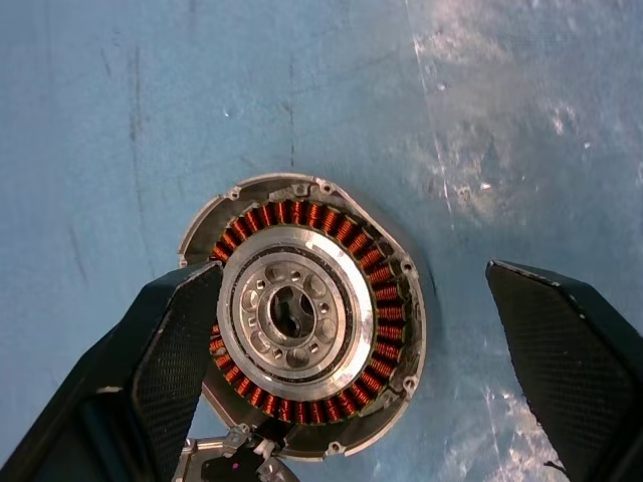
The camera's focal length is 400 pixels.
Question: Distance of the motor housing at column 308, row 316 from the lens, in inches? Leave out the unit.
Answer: 5.5

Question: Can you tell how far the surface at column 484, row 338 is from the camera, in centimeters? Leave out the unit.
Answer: 13.5

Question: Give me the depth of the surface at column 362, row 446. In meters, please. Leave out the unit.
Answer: 0.127

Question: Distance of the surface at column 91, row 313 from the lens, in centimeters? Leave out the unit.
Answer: 22.6

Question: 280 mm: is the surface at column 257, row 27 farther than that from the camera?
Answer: No.

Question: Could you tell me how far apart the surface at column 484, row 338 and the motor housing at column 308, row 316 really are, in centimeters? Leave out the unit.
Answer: 6.1

